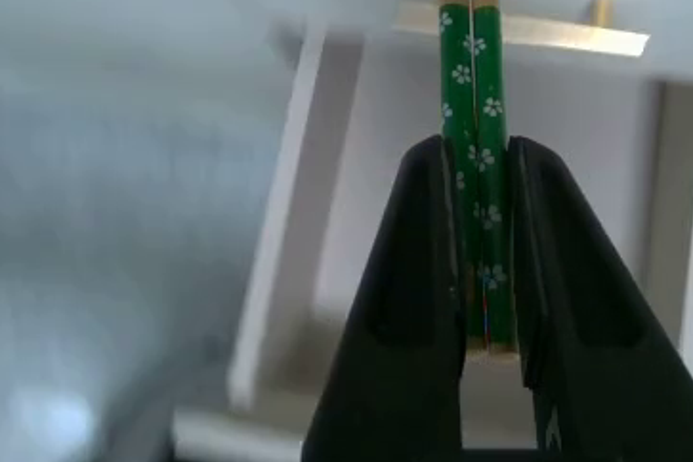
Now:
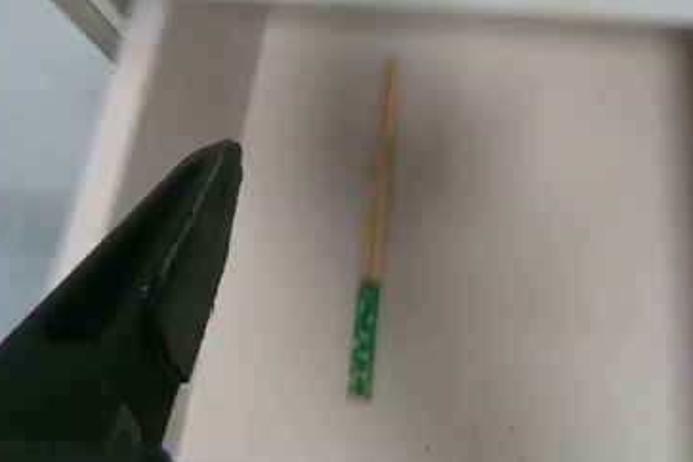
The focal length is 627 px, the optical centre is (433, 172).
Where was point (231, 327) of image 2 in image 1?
[349, 217]
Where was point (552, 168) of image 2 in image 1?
[560, 129]
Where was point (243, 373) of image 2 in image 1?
[356, 245]
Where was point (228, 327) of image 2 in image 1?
[346, 216]
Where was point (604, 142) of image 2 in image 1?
[597, 112]
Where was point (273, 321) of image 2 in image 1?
[375, 215]
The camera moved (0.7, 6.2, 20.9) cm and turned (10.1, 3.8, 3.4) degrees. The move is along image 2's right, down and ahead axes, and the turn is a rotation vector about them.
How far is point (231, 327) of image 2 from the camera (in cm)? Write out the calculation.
Same point in image 1: (349, 217)
Lens distortion: small
Corrected for the turn = (349, 217) rotated by (-10.1, -3.8, -3.4) degrees = (309, 338)
Disparity in x = 309 - 231 = 78 px
Pixels from centre = 309 - 433 = -124 px
Depth = (focal length · move right - pixels from centre · move ahead) / disparity = (627 · 0.7 - (-124) · 20.9) / 78 = (438.9 - (-2591.6)) / 78 = 3030.5 / 78 = 38.9 cm
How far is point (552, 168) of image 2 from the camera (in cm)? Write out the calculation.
Same point in image 1: (560, 129)
Lens distortion: small
Corrected for the turn = (560, 129) rotated by (-10.1, -3.8, -3.4) degrees = (518, 234)
Disparity in y = 234 - 168 = 66 px
Pixels from centre = 234 - 172 = 62 px
Depth = (focal length · move down - pixels from centre · move ahead) / disparity = (627 · 6.2 - 62 · 20.9) / 66 = (3887.4 - 1295.8) / 66 = 2591.6 / 66 = 39.3 cm
